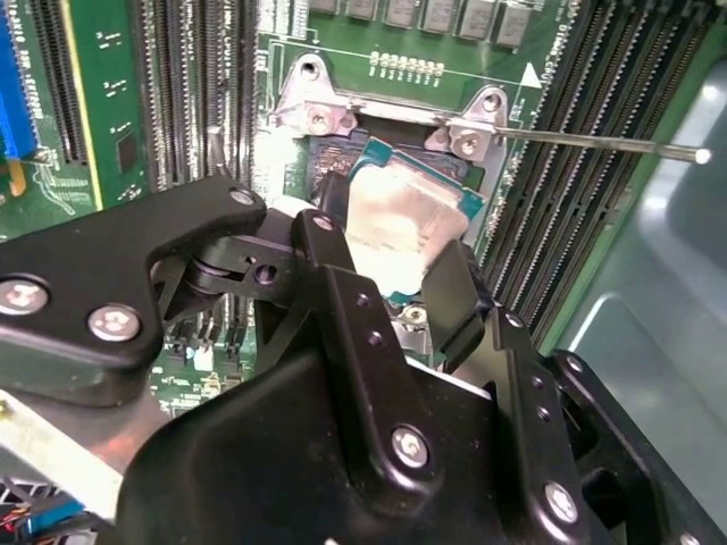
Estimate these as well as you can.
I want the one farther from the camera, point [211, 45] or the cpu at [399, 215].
The cpu at [399, 215].

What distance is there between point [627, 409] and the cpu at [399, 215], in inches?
About 4.1 inches.

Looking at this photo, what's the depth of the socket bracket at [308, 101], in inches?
About 5.2 inches.

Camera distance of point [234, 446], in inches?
About 2.3 inches.

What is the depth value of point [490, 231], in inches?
About 6.4 inches.

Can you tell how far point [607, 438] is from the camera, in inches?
About 3.8 inches.

